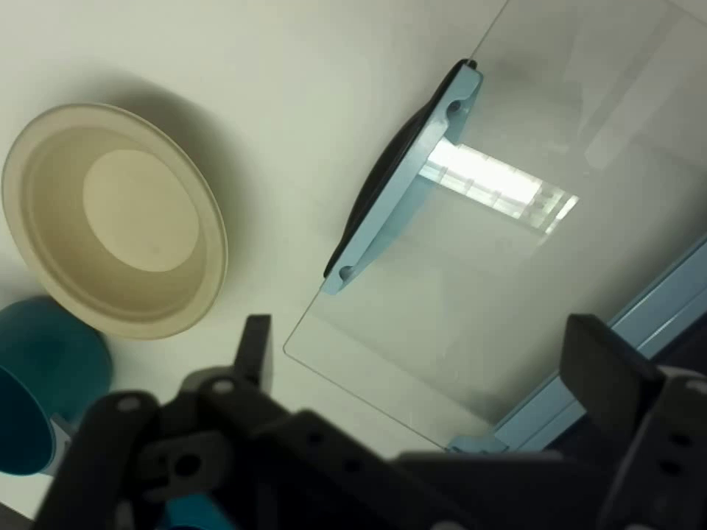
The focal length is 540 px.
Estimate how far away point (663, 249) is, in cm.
29.1
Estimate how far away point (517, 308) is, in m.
0.328
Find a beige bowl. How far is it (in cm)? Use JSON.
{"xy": [108, 201], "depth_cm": 37.5}
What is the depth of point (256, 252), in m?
0.361
